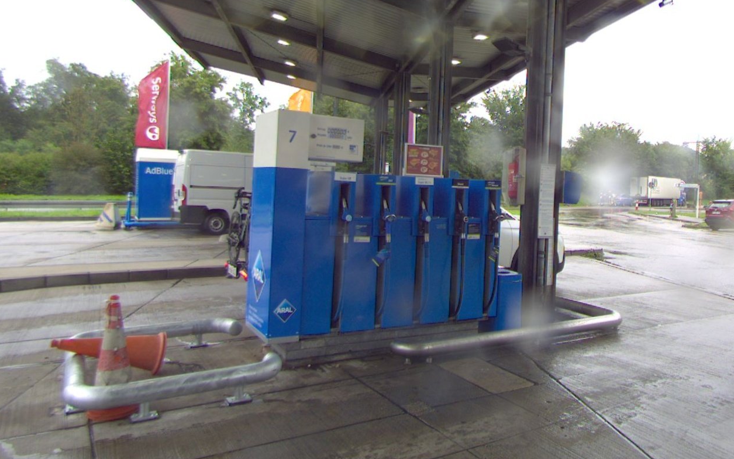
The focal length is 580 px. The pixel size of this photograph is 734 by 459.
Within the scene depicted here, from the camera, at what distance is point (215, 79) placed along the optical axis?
4600 cm

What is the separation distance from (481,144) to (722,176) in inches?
1498

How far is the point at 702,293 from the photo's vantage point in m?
7.77

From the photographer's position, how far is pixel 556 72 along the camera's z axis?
6235 millimetres

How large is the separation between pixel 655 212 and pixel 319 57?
34.9m

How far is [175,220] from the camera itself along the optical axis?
1987 cm

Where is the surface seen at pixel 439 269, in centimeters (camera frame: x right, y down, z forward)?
(69, 37, 547)

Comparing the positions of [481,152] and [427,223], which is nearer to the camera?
[427,223]

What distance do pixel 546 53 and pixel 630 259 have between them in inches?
290

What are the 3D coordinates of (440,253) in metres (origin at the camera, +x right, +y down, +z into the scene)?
(0.71, 0.22, 5.45)

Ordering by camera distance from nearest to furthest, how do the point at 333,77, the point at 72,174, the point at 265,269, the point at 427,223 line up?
the point at 265,269 → the point at 427,223 → the point at 333,77 → the point at 72,174

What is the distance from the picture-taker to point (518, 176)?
20.2 ft

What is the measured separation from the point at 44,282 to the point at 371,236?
5.62 m

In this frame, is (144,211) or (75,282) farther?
(144,211)

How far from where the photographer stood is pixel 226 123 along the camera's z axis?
4514 centimetres

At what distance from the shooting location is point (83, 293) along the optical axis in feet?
26.3

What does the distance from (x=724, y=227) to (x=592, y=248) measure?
17244mm

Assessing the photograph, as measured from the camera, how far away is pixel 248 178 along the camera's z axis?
5.02 m

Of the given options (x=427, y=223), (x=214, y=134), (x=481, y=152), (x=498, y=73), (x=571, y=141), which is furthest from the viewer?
(x=571, y=141)

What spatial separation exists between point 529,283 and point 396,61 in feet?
40.8

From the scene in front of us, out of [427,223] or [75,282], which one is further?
[75,282]

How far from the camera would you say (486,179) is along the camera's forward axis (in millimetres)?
5605

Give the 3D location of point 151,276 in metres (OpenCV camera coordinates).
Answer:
(-3.16, 0.66, 9.14)
